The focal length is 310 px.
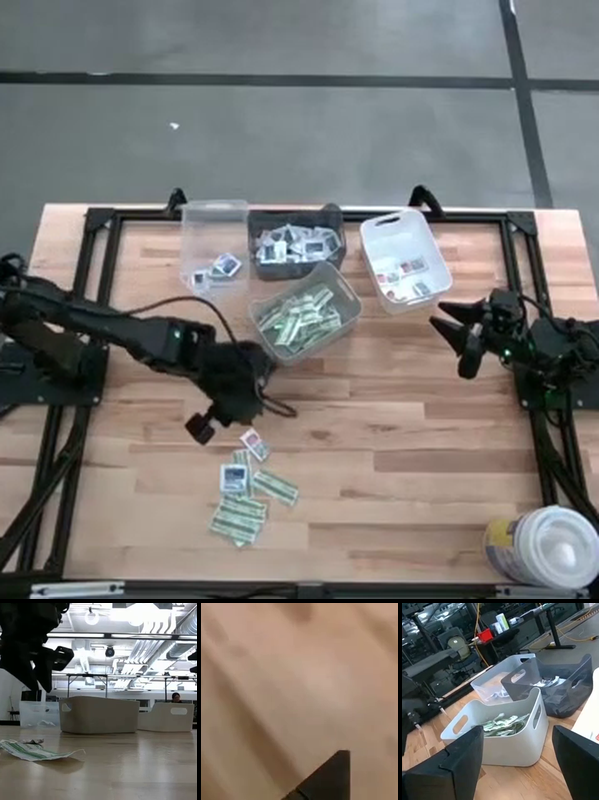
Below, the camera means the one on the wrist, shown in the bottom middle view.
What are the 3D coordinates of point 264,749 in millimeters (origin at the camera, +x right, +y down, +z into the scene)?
(-21, 30, 199)

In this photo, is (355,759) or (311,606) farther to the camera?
(311,606)

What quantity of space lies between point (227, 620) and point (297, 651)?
0.184 feet

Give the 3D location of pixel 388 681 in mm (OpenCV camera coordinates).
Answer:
(55, -13, 188)

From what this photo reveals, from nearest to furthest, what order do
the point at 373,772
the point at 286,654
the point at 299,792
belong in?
the point at 299,792 < the point at 373,772 < the point at 286,654

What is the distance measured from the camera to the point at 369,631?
0.199 m

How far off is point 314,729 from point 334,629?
6.7 cm

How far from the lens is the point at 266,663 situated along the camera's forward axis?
212 mm

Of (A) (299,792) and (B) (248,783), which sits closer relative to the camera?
(A) (299,792)

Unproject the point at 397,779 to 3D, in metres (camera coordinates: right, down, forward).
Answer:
(0.057, 0.045, 0.173)

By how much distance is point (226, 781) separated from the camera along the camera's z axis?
0.201m

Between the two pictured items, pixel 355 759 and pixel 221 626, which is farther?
pixel 221 626

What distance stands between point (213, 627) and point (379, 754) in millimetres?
142

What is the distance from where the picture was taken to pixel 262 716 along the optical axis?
0.204 m

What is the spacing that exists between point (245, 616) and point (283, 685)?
0.187 feet

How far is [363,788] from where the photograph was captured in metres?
0.177

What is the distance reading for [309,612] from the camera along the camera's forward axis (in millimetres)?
213

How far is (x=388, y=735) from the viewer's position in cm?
18.0

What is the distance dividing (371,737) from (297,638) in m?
0.082

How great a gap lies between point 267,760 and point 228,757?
2.6cm

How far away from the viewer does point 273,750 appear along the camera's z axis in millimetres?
197

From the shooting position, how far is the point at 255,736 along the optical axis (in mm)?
203

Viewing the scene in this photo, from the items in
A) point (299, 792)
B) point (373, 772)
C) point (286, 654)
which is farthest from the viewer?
point (286, 654)
